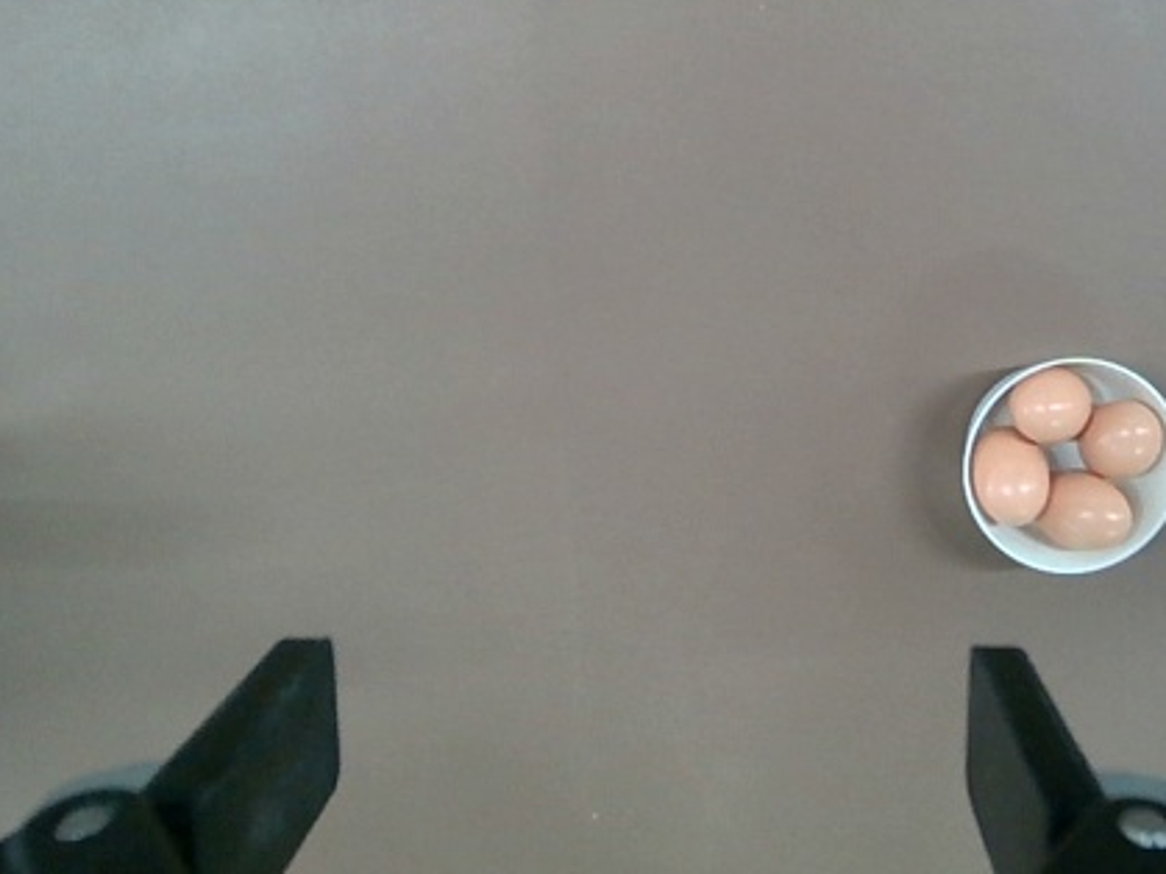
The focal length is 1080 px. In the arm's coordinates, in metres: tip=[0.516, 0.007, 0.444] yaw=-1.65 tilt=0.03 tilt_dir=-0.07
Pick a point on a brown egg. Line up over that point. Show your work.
Brown egg: pixel (1008, 466)
Going straight down, the gripper lands at: (707, 314)
Error right in the picture ≈ 0.161 m
Error up in the picture ≈ -0.080 m
Picture right, in the arm's axes = (cos(yaw), sin(yaw)) = (cos(-1.65), sin(-1.65)) = (-0.079, -0.997)
Picture up, in the arm's axes = (-sin(yaw), cos(yaw)) = (0.997, -0.079)
Move = error right · picture right + error up · picture up = 0.161 · (-0.079, -0.997) + (-0.080) · (0.997, -0.079) = (-0.092, -0.154) m
Target = tip + move = (0.516, 0.007) + (-0.092, -0.154) = (0.424, -0.147) m
Length of the move = √((-0.092)² + (-0.154)²) = 0.179 m
Already lined up (within 0.02 m)? 0.179 ≥ 0.02, so no
